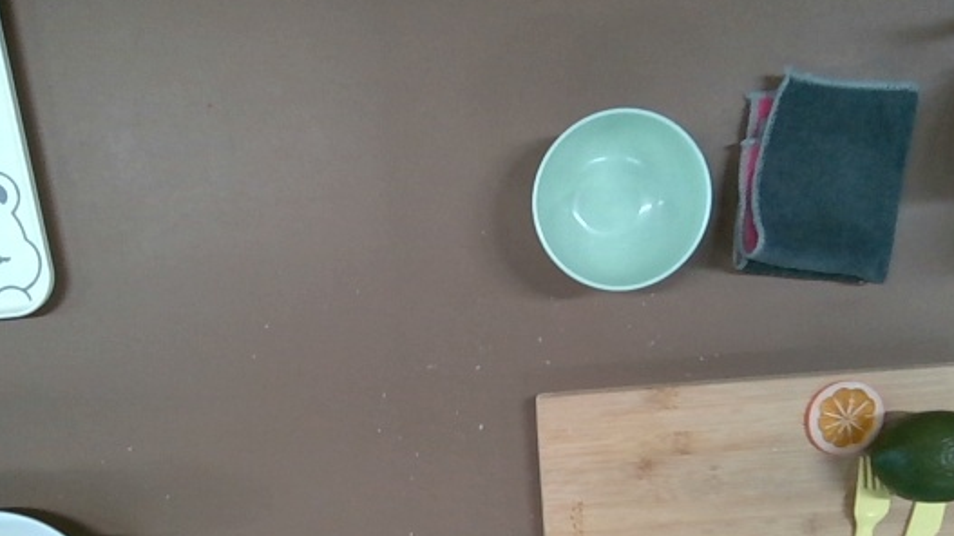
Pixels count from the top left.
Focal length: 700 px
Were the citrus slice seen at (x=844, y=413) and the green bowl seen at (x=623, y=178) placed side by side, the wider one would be the green bowl.
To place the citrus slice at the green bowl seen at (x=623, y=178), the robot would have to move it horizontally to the left in the image.
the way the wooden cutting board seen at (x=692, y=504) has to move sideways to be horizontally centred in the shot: left.
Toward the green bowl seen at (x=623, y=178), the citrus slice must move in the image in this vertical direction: up.
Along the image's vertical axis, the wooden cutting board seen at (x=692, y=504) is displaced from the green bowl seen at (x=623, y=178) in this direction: down.
